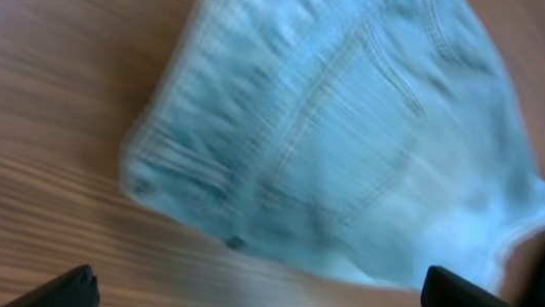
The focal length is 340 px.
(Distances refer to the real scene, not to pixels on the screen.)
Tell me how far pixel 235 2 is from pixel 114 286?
21.3 centimetres

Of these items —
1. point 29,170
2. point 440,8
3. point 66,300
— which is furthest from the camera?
point 440,8

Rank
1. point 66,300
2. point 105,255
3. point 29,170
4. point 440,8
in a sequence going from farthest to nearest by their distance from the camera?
point 440,8, point 105,255, point 29,170, point 66,300

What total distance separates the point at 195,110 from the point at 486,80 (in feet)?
0.830

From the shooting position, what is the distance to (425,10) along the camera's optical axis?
24.1 cm

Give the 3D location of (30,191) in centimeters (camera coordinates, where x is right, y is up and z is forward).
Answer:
(-14.1, -2.2, 19.0)

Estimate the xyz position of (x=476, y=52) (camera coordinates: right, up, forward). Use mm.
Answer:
(166, 82, 279)

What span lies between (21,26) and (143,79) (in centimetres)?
6.1

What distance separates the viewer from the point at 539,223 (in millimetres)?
461

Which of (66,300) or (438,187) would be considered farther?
(438,187)

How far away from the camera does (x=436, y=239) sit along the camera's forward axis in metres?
0.389

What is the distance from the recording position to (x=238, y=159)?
0.656ft

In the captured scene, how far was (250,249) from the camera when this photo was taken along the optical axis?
256mm

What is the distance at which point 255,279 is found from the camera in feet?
0.995

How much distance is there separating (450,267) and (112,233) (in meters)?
0.402

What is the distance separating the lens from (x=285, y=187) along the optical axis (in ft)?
0.793

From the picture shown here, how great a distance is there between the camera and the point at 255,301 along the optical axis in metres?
0.315

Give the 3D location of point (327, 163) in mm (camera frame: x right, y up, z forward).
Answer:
(42, -8, 257)

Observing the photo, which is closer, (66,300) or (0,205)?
(66,300)

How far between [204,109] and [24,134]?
0.336 ft

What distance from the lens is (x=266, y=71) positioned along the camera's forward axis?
0.573 feet

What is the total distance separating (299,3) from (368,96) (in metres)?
0.104

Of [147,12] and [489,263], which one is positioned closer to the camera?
[147,12]
